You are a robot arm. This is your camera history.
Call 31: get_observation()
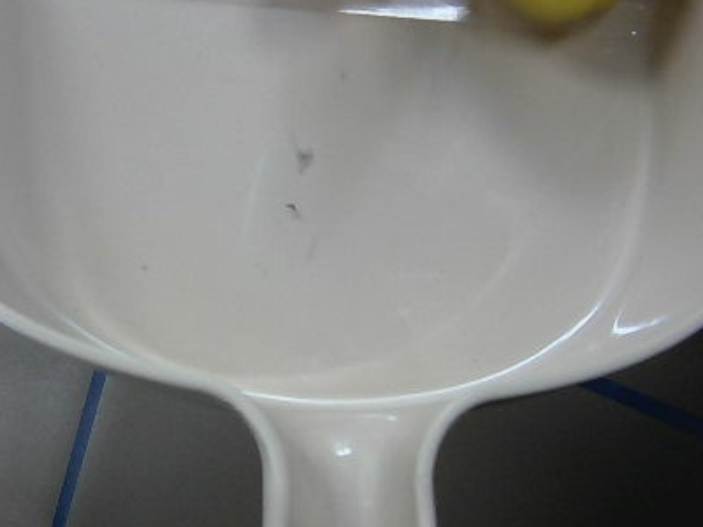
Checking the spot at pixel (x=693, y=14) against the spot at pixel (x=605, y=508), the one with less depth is the spot at pixel (x=693, y=14).
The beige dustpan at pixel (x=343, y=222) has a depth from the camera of 0.24 m.
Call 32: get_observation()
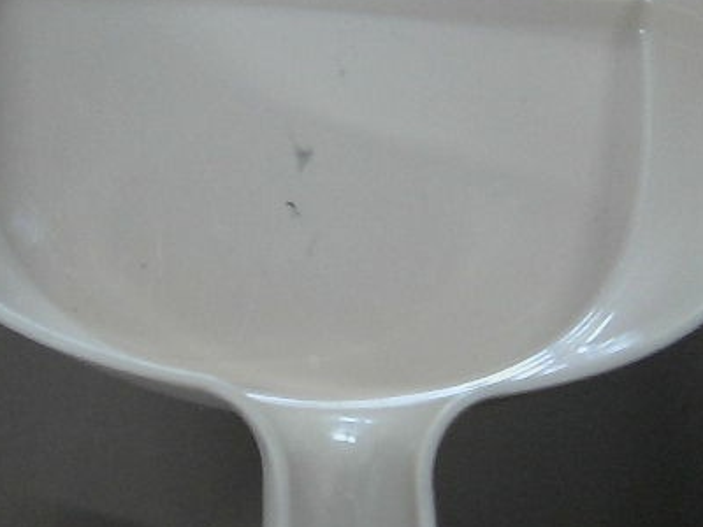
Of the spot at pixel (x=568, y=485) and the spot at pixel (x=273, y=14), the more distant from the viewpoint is the spot at pixel (x=568, y=485).
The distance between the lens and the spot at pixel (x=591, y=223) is 0.24 m.
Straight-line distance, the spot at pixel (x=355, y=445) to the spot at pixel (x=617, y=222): 0.12 m.
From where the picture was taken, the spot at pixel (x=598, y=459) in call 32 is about 0.39 m away.
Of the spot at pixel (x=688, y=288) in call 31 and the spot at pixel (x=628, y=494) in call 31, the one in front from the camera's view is the spot at pixel (x=688, y=288) in call 31.
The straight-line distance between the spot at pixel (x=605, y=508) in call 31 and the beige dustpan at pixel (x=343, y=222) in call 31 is 0.31 m.
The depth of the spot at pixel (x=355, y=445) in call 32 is 0.16 m.
